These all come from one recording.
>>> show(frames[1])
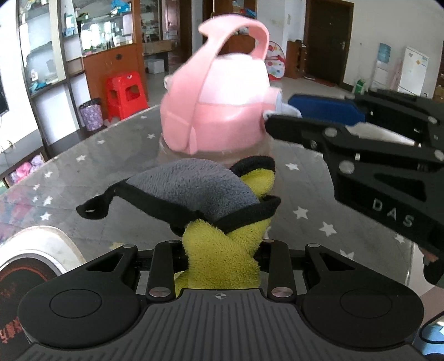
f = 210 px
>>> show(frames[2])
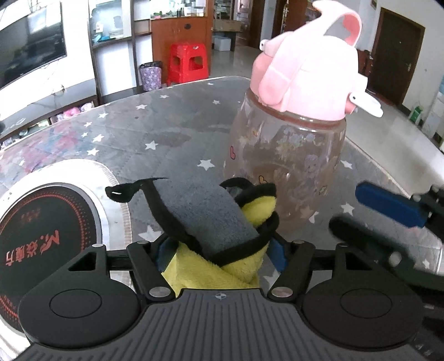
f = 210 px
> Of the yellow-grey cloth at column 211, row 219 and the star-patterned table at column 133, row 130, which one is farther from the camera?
star-patterned table
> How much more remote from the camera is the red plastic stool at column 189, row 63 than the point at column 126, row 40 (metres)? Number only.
0.44
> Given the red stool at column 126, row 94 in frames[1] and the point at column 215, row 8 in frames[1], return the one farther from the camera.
point at column 215, row 8 in frames[1]
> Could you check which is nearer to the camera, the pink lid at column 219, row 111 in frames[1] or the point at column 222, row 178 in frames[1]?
point at column 222, row 178 in frames[1]
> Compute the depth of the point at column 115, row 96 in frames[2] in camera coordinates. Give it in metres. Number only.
1.75
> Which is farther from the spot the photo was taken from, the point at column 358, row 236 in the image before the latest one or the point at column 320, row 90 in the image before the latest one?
point at column 320, row 90 in the image before the latest one
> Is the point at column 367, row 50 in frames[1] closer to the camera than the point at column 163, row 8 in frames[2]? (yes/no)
no
